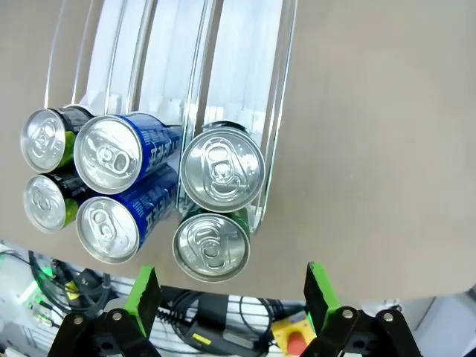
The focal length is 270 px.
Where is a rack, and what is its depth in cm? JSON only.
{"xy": [174, 44], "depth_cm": 26.6}
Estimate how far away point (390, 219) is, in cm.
32.1
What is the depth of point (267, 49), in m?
0.268
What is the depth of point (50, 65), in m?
0.272
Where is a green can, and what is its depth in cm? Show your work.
Pixel: (210, 245)
Edge pixels: (172, 241), (249, 246)
Size in the image = √((249 − 172)² + (246 − 241)²) = 77 px
Real size ≈ 5.1 cm
Distance = focal length × real size ÷ size in the image = 270 × 5.1 ÷ 77 = 17.9 cm
